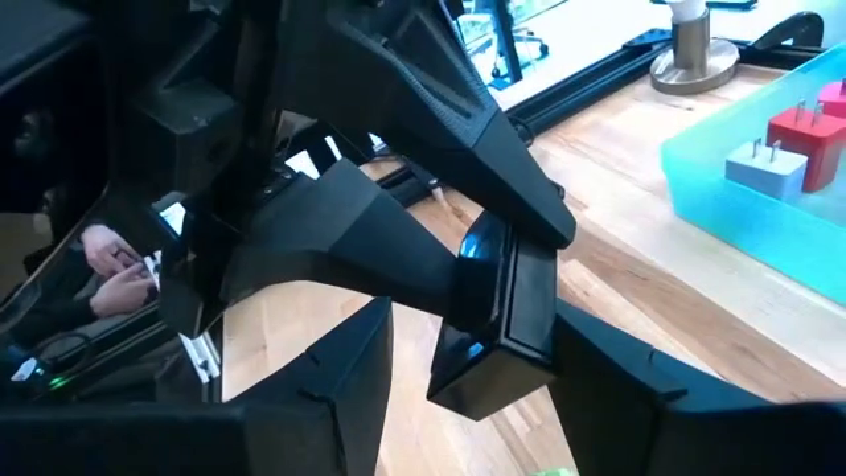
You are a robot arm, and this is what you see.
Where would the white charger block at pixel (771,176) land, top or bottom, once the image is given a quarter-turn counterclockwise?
Top.
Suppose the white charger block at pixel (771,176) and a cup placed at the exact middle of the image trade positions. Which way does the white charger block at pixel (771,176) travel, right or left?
Left.
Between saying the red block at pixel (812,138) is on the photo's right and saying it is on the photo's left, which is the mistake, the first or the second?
The second.
